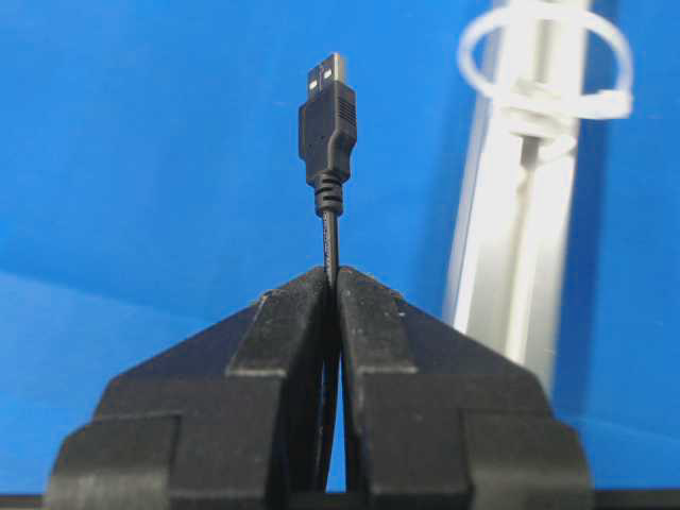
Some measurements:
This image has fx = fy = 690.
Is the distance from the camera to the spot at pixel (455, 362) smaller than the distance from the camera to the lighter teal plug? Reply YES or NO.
The camera can't see the lighter teal plug from here.
Looking at this photo, what's the depth of the spot at pixel (370, 138)? Roughly is fine.
It's 10 in away.
